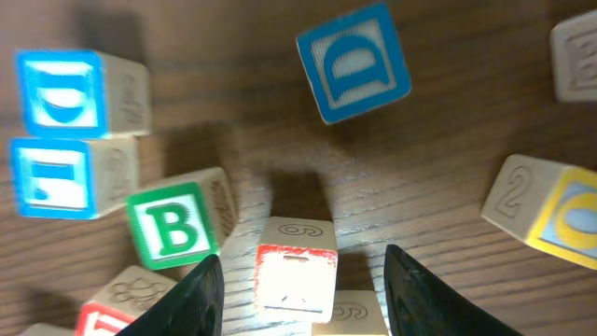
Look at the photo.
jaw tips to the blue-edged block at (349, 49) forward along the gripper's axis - 1.2 inches
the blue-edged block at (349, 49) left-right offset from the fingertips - 0.7 inches to the right
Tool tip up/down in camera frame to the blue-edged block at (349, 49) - Up
